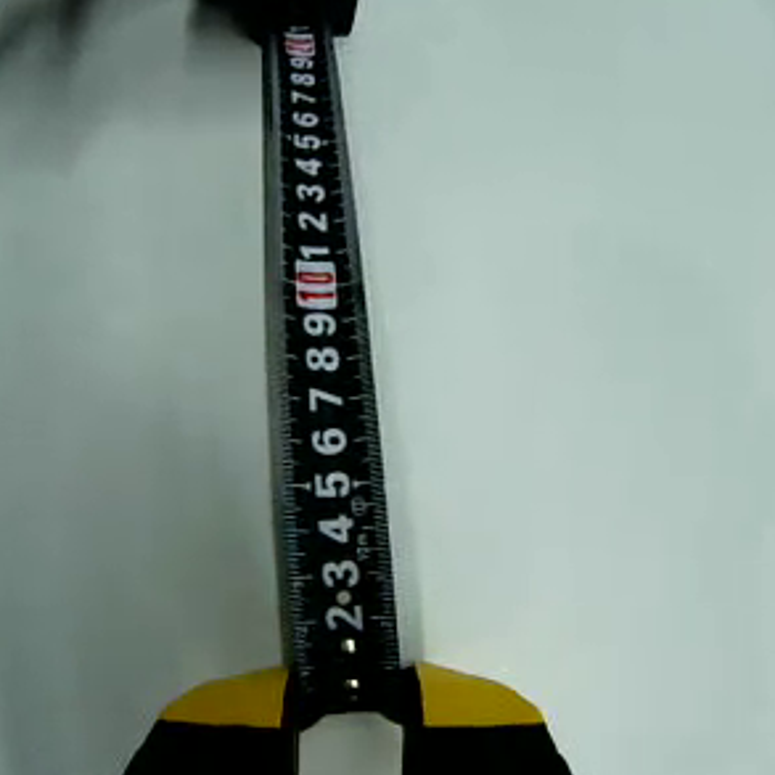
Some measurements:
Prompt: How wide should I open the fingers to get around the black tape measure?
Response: 23 millimetres

